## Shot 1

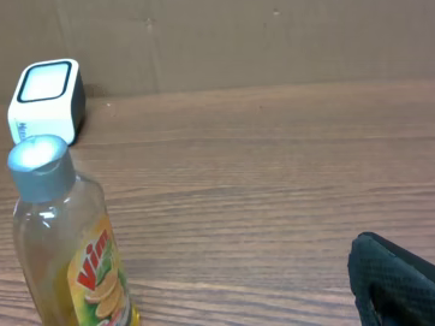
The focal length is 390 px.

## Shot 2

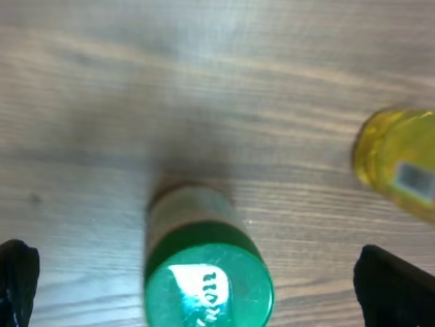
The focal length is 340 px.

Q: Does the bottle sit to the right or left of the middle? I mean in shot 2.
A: right
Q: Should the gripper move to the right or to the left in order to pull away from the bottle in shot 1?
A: right
